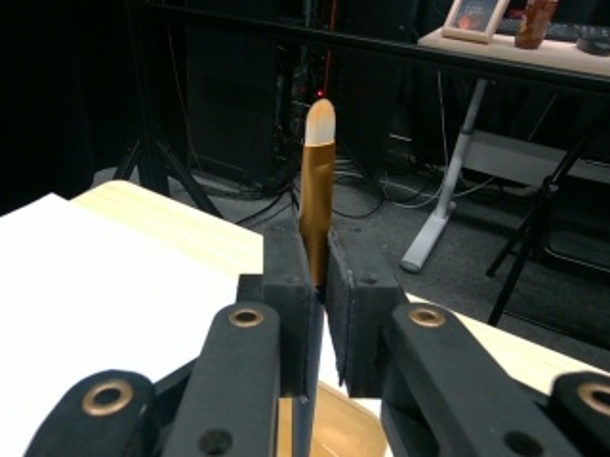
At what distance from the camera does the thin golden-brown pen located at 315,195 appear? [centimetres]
9.8 cm, roughly.
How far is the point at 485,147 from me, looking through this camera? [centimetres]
Maybe 145.3 cm.
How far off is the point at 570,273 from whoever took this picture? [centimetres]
About 92.2 cm from the camera.
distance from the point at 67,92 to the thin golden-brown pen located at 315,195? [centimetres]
My estimate is 149.0 cm.
